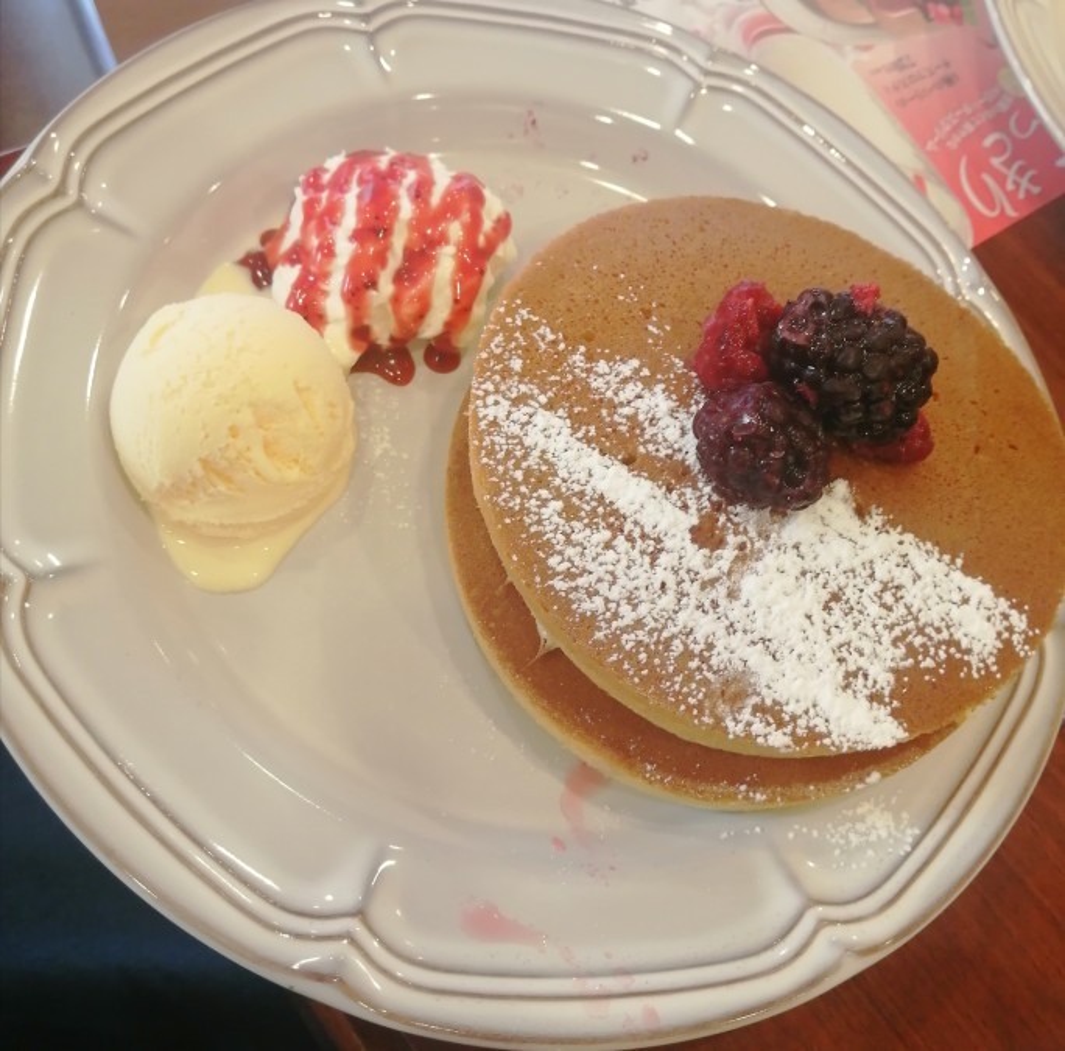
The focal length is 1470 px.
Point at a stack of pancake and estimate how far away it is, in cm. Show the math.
Location: (713, 576)
Opposite edges: (475, 366), (1008, 679)
Size in pixels = sqrt((1008 - 475)^2 + (679 - 366)^2) = 618 px
Physical size: about 11.8 cm
Depth = focal length * physical size / size in pixels = 1470 * 11.8 / 618 = 28.1 cm
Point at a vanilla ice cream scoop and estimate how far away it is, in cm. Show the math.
Location: (232, 433)
Opposite edges: (223, 293), (245, 586)
Size in pixels = sqrt((245 - 223)^2 + (586 - 293)^2) = 294 px
Physical size: about 5.8 cm
Depth = focal length * physical size / size in pixels = 1470 * 5.8 / 294 = 29.0 cm
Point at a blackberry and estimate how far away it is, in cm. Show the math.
Location: (852, 365)
Opposite edges: (783, 313), (917, 411)
Size in pixels = sqrt((917 - 783)^2 + (411 - 313)^2) = 166 px
Physical size: about 3.0 cm
Depth = focal length * physical size / size in pixels = 1470 * 3.0 / 166 = 26.6 cm
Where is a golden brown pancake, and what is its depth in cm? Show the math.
Location: (614, 720)
Opposite edges: (450, 551), (791, 804)
Size in pixels = sqrt((791 - 450)^2 + (804 - 551)^2) = 425 px
Physical size: about 8.2 cm
Depth = focal length * physical size / size in pixels = 1470 * 8.2 / 425 = 28.4 cm
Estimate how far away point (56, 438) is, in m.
0.290
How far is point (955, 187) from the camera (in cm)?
35.9
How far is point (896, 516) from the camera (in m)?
0.284
